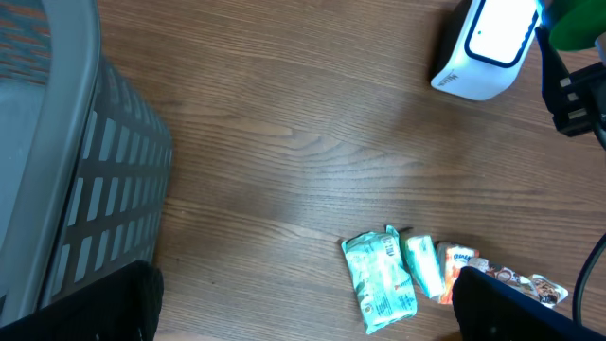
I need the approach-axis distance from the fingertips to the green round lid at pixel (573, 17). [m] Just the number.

0.210

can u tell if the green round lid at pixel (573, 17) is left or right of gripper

right

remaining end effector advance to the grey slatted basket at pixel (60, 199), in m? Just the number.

0.036

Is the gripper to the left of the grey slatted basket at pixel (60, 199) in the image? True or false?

False.

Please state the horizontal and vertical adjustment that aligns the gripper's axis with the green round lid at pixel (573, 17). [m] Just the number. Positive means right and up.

0.220, 0.075

